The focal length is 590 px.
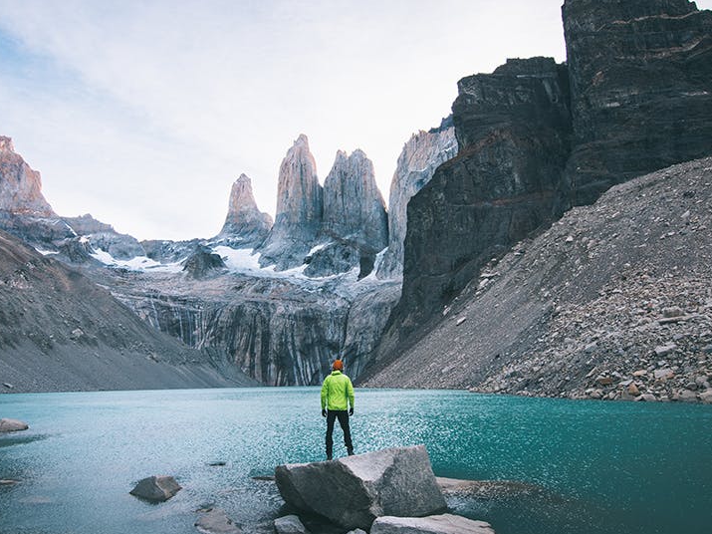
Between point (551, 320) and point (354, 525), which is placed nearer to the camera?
point (354, 525)

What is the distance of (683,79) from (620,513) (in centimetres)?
7266

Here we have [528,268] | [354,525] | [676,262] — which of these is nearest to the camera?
[354,525]

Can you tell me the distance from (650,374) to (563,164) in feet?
182

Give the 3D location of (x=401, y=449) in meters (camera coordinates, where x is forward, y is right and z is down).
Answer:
(11.11, 0.85, 3.41)

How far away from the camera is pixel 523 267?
58921 mm

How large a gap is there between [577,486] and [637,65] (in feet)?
236

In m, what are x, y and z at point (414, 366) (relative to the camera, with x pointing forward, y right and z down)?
(60.12, 5.91, 10.02)

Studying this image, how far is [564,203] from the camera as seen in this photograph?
68.1 meters

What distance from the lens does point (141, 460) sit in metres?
18.2

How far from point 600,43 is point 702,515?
75.8m

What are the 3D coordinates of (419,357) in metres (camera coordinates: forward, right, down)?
(61.27, 6.54, 9.29)

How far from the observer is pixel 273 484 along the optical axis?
14267mm

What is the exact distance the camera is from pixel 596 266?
46.8 m

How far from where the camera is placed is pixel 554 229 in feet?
202

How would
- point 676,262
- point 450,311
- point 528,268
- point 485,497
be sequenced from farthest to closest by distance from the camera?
point 450,311 > point 528,268 > point 676,262 > point 485,497

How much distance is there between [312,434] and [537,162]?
215ft

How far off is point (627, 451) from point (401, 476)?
8.17 metres

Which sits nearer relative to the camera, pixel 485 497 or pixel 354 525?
pixel 354 525

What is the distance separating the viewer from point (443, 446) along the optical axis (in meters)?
19.0

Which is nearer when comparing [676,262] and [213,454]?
[213,454]

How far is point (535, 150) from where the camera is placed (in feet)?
264

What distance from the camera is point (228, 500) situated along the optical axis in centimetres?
1251
